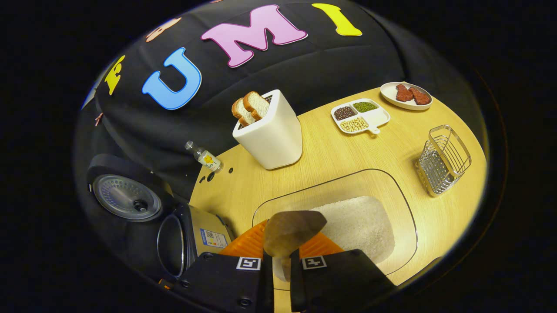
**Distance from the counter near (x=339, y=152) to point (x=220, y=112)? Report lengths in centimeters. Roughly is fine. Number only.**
57

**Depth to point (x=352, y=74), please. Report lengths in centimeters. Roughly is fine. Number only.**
49

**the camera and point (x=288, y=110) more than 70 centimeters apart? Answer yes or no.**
no

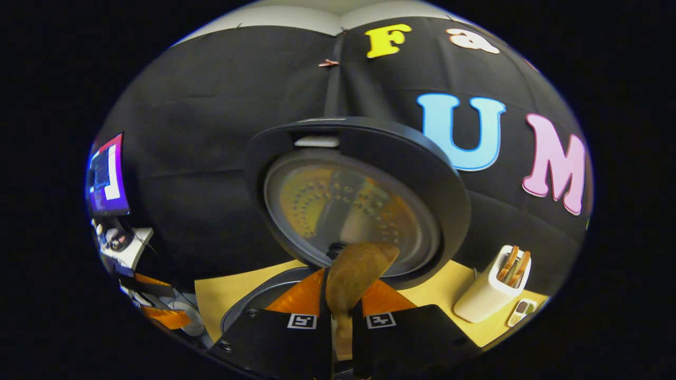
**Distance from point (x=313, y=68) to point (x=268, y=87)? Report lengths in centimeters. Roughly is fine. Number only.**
31

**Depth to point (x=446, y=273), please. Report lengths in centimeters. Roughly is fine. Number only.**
41

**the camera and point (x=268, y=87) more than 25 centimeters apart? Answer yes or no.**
yes

